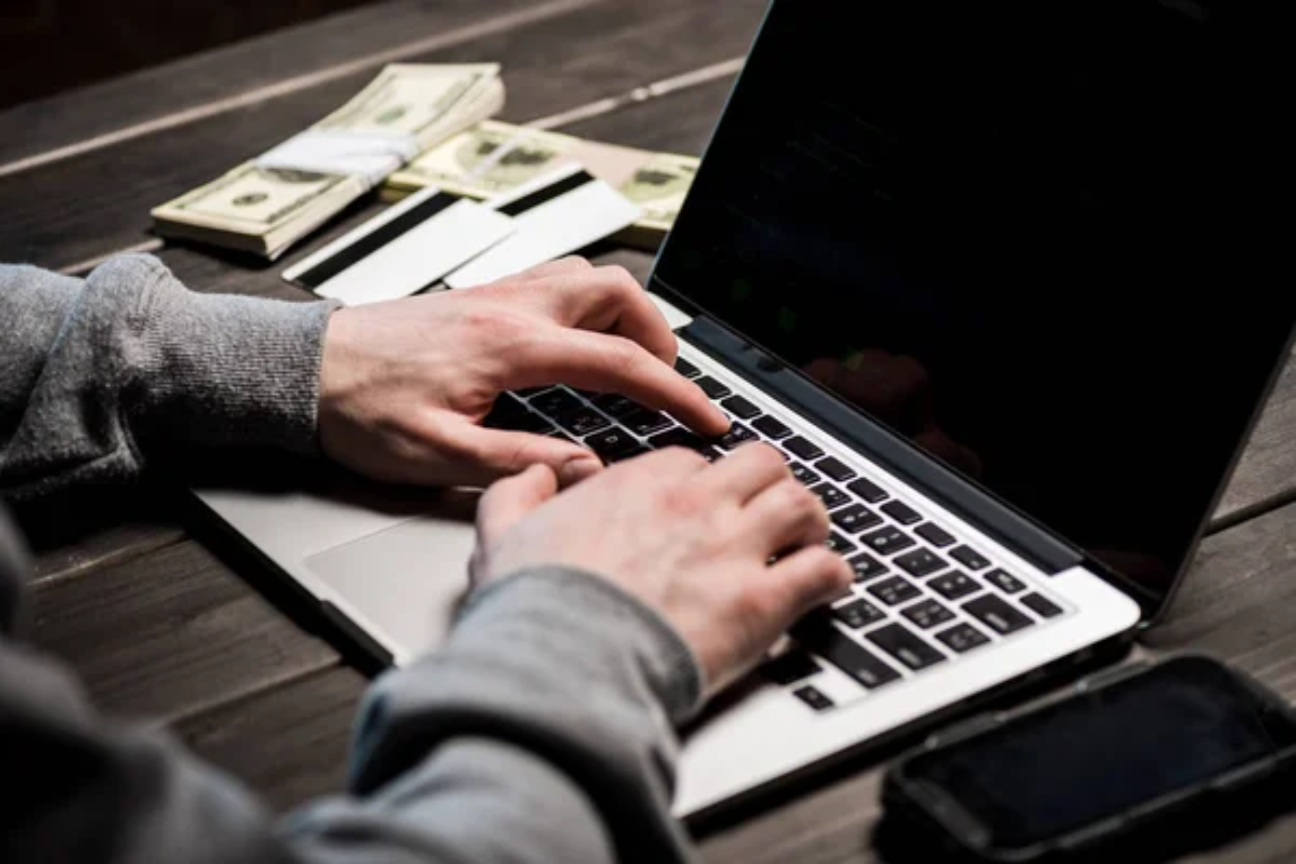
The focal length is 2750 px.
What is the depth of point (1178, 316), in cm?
83.0
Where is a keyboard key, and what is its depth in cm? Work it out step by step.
Location: (843, 653)
Opposite edges: (798, 623), (891, 681)
Size in pixels = sqrt((891 - 798)^2 + (681 - 623)^2) = 110 px
True size: about 3.2 cm
Distance from the camera = focal length * true size / size in pixels = 2750 * 3.2 / 110 = 80.0 cm
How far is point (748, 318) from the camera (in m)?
0.983
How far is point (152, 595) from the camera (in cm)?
89.1
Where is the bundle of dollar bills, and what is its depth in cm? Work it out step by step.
Location: (333, 158)
Opposite edges: (165, 236), (497, 68)
Size in pixels = sqrt((497 - 165)^2 + (236 - 68)^2) = 372 px
True size: about 15.9 cm
Distance from the camera = focal length * true size / size in pixels = 2750 * 15.9 / 372 = 117.5 cm
